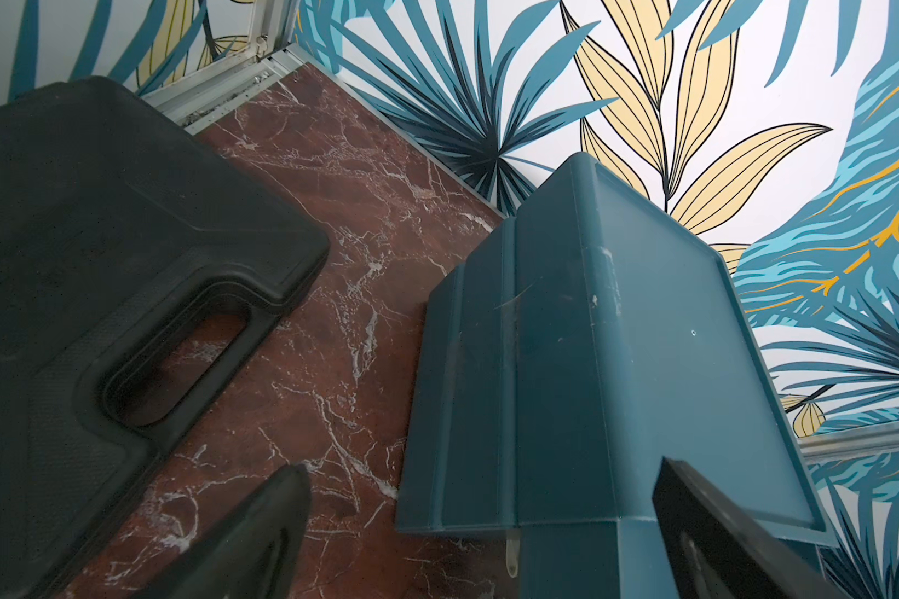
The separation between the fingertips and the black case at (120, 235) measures 10 in.
